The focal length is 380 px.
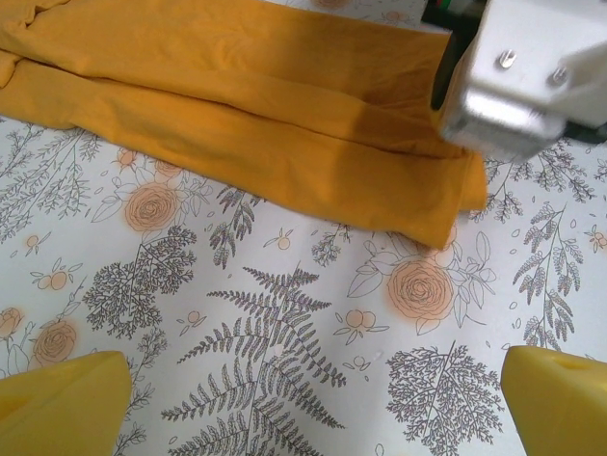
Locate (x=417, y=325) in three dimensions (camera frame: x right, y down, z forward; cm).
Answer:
(6.7, 5.7, 21.8)

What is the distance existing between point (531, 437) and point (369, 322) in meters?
0.14

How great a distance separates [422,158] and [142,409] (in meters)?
0.23

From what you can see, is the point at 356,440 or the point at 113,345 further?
the point at 113,345

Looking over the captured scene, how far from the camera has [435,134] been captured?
0.26 m

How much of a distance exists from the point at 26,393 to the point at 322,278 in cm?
17.7

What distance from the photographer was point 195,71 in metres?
0.31

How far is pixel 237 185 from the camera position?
269 millimetres

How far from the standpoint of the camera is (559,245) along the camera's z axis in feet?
0.75

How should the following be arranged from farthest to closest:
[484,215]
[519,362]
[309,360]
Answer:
[484,215]
[309,360]
[519,362]

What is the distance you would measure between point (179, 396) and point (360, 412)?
103 millimetres

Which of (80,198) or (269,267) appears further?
(80,198)

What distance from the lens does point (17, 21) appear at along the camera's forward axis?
0.35m

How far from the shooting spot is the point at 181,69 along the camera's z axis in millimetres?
309

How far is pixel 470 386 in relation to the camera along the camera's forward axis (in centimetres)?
20.1

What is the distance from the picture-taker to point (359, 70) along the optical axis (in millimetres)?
301

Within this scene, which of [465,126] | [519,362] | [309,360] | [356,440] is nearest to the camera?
[519,362]

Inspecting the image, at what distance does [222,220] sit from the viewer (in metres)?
0.26

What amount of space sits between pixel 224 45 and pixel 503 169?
0.24 metres

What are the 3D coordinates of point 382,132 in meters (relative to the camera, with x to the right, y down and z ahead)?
(0.057, -0.068, 0.266)

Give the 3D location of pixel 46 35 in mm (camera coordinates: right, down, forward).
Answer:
(-240, -180, 351)

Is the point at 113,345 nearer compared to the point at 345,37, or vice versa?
the point at 113,345

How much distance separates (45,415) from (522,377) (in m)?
0.10
